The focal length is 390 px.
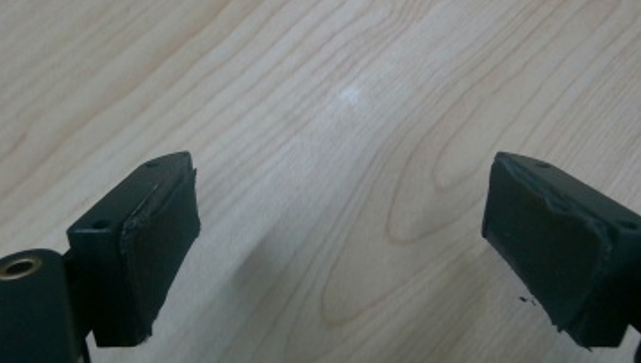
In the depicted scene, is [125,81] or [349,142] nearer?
[349,142]

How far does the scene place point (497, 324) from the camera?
0.109 m

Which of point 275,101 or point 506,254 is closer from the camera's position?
point 506,254

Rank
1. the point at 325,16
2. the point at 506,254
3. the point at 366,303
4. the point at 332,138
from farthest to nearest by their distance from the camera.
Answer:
the point at 325,16 → the point at 332,138 → the point at 366,303 → the point at 506,254

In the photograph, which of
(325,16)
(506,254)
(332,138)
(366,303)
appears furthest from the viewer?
(325,16)

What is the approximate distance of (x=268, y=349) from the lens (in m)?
0.112

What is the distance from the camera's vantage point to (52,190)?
0.140m

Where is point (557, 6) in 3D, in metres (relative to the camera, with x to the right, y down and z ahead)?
(0.089, -0.066, 0.146)

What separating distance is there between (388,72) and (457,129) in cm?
3.3

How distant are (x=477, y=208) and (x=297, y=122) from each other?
67 millimetres

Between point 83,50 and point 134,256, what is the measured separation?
138 mm

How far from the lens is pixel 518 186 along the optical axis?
0.087 metres

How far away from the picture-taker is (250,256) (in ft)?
0.404

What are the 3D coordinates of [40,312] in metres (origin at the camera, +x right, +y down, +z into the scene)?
(-0.041, 0.019, 0.056)

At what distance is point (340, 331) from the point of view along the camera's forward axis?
0.112 meters

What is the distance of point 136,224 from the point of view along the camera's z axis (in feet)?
0.229

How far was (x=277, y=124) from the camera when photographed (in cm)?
14.0

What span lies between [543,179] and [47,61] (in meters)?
0.193

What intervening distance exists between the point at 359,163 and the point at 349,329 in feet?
0.172

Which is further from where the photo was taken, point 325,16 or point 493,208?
point 325,16

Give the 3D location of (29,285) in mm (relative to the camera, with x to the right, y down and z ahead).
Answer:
(-47, 17, 61)

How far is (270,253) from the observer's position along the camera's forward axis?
0.403 ft

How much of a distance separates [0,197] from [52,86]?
0.162 feet
